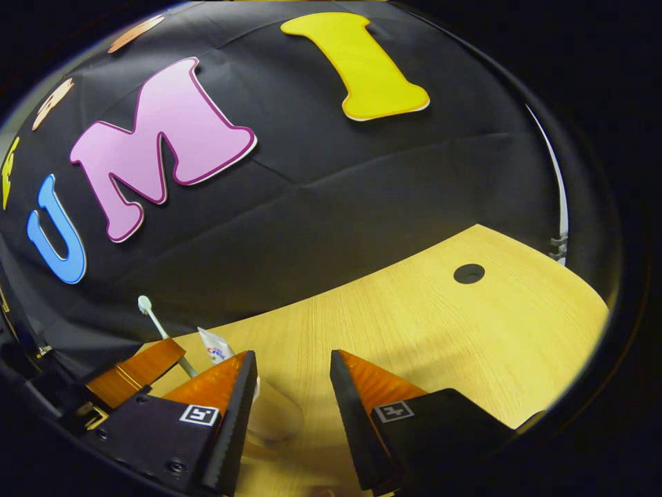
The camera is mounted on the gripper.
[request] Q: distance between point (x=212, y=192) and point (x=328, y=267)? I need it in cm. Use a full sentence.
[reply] The real-world distance between point (x=212, y=192) and point (x=328, y=267) is approximately 27.2 centimeters.
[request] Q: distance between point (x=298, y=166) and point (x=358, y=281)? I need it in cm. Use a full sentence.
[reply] The real-world distance between point (x=298, y=166) and point (x=358, y=281) is approximately 28.4 centimeters.
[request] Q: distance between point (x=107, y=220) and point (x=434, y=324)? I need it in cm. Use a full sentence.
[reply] The real-world distance between point (x=107, y=220) and point (x=434, y=324) is approximately 62.1 centimeters.
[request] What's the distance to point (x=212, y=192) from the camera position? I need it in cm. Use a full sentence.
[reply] From the lens, point (x=212, y=192) is about 31.8 centimeters away.
